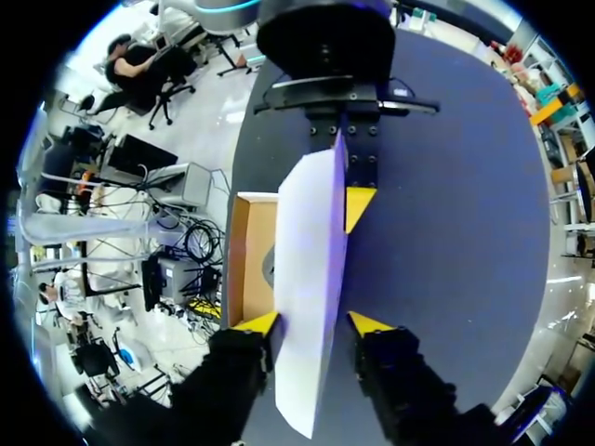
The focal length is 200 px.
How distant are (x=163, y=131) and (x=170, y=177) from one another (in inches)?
47.78

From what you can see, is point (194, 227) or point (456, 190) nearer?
point (456, 190)

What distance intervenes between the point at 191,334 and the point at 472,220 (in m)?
1.743

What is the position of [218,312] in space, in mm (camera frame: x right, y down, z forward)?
(-595, 473, 1081)

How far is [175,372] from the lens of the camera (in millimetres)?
1189

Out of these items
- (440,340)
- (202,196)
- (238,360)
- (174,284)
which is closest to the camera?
(238,360)

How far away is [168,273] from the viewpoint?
0.828 metres

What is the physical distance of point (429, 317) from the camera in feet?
0.775

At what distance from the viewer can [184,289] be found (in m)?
0.900

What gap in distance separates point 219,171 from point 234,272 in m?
1.000

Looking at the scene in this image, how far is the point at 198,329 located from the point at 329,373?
1329 millimetres

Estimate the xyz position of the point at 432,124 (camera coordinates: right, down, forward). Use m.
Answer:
(0.202, -0.191, 0.236)

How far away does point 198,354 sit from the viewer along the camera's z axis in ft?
3.924

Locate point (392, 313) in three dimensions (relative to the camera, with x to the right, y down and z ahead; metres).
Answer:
(0.116, 0.107, 0.246)

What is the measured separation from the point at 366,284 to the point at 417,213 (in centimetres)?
12.3

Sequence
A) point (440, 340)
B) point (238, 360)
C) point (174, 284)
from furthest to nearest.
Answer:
point (174, 284) > point (440, 340) > point (238, 360)

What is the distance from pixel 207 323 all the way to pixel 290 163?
132.0 cm

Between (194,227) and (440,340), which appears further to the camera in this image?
(194,227)

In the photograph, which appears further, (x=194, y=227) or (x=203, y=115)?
(x=203, y=115)

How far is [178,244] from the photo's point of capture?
1.018 meters

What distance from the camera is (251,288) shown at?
0.909 ft

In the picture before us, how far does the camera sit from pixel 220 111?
3.810ft

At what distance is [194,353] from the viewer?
1.204 meters
